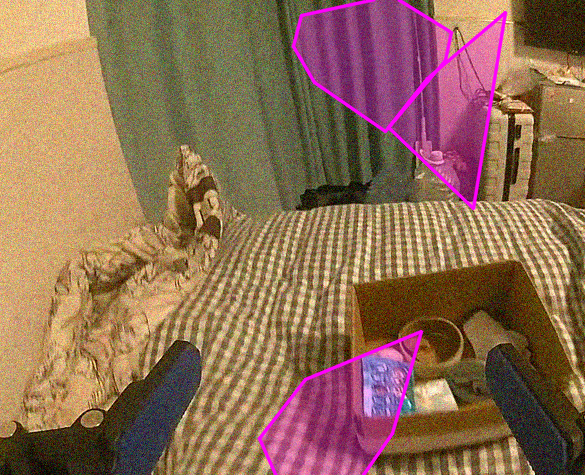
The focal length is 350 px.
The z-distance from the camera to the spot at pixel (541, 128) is 1.45 m.
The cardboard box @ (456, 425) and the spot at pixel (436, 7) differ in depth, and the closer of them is the cardboard box @ (456, 425).
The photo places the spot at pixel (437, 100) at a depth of 1.93 m.
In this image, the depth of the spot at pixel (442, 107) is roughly 1.95 m.
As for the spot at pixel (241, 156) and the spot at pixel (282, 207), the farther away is the spot at pixel (282, 207).
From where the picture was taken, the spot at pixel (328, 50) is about 1.97 m away.
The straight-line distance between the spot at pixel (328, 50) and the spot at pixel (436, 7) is 0.74 m.
